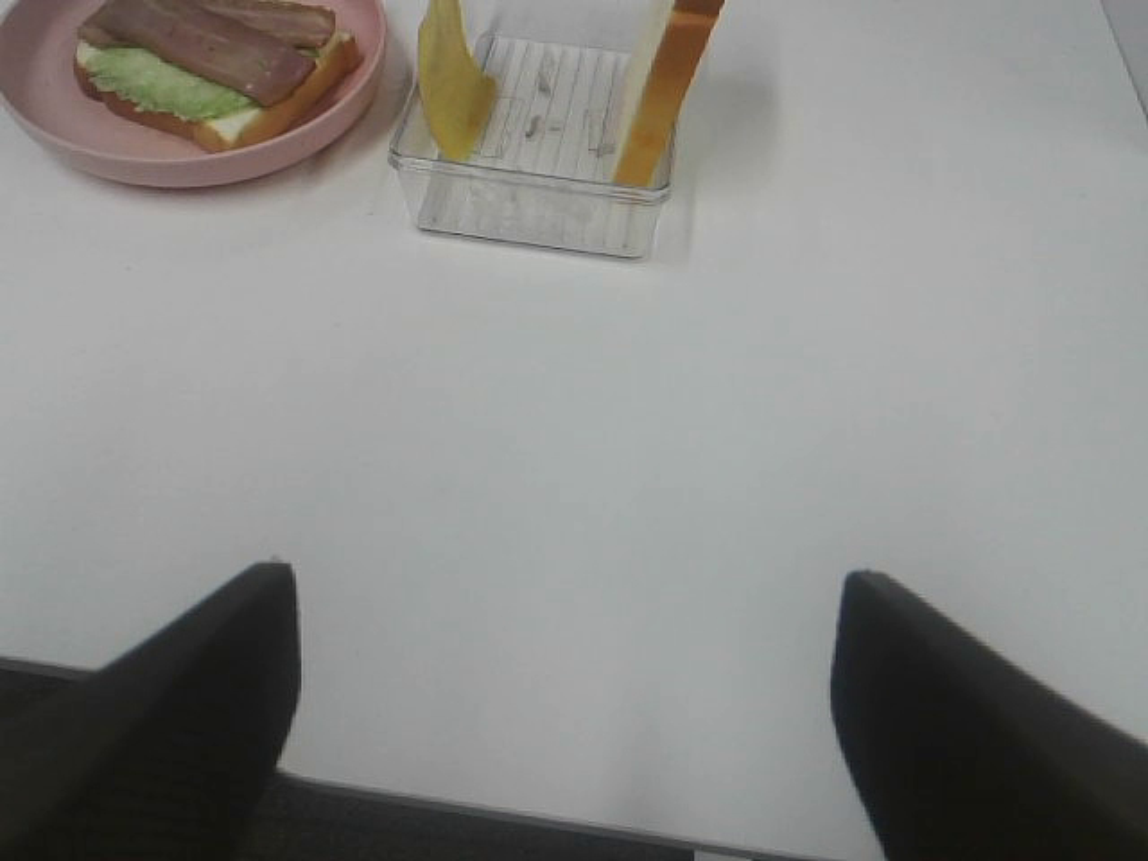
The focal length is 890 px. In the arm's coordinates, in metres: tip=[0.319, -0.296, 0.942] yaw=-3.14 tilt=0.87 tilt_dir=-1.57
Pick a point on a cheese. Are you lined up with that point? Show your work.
Cheese: at (456, 90)
Spot straight below the gripper: (560, 793)
Offset right in the image ≈ -0.055 m
Offset up in the image ≈ 0.340 m
Image right, in the arm's axes = (cos(yaw), sin(yaw)) = (cos(-3.14), sin(-3.14)) = (-1.000, -0.002)
Image up, in the arm's axes = (-sin(yaw), cos(yaw)) = (0.002, -1.000)
Move = offset right × image right + offset up × image up = -0.055 × (-1.000, -0.002) + 0.340 × (0.002, -1.000) = (0.056, -0.340) m
Goal = tip + move = (0.319, -0.296) + (0.056, -0.340) = (0.375, -0.636) m
Length of the move = √(0.056² + (-0.340)²) = 0.345 m
Lined up (within 0.02 m)? 0.345 ≥ 0.02, so no
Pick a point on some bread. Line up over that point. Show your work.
Bread: at (257, 124)
Spot straight below the gripper: (560, 793)
Offset right in the image ≈ -0.154 m
Offset up in the image ≈ 0.313 m
Image right, in the arm's axes = (cos(yaw), sin(yaw)) = (cos(-3.14), sin(-3.14)) = (-1.000, -0.002)
Image up, in the arm's axes = (-sin(yaw), cos(yaw)) = (0.002, -1.000)
Move = offset right × image right + offset up × image up = -0.154 × (-1.000, -0.002) + 0.313 × (0.002, -1.000) = (0.155, -0.313) m
Goal = tip + move = (0.319, -0.296) + (0.155, -0.313) = (0.474, -0.609) m
Length of the move = √(0.155² + (-0.313)²) = 0.349 m
Lined up already (within 0.02 m)? 0.349 ≥ 0.02, so no
